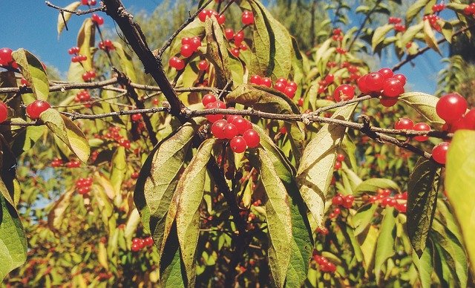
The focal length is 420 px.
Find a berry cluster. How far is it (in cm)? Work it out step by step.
Position in the image: (231, 127)
Edges: (202, 99), (254, 147)
Size in pixels = √((254 - 202)² + (147 - 99)²) = 71 px
Physical size ≈ 2.4 cm
Distance from the camera = focal length · physical size / size in pixels = 420 · 2.4 / 71 = 14.2 cm
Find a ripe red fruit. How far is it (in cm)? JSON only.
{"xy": [451, 107], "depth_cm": 11.3}
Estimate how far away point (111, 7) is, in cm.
12.2
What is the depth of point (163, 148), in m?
0.14
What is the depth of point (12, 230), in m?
0.14
